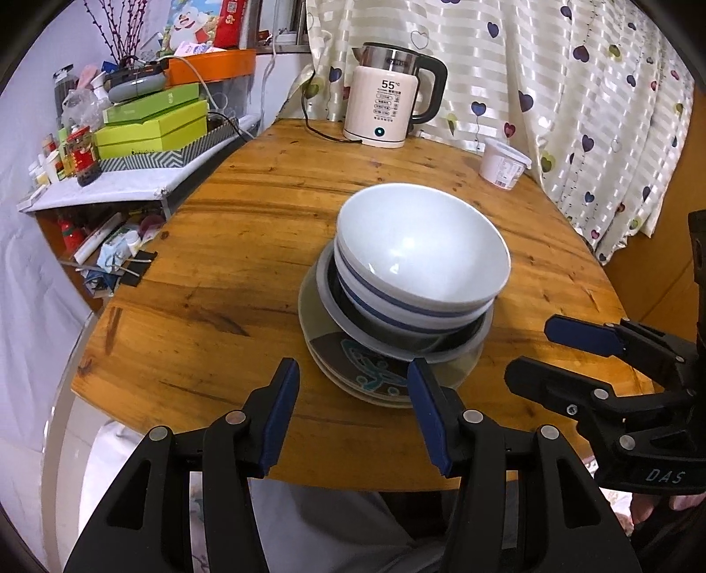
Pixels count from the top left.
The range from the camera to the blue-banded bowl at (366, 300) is 141 millimeters.
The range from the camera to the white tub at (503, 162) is 452 millimeters.
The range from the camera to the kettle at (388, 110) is 460 millimeters.
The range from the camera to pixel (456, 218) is 186 millimeters.
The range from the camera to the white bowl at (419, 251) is 192 millimeters.
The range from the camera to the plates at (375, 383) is 162 millimeters.
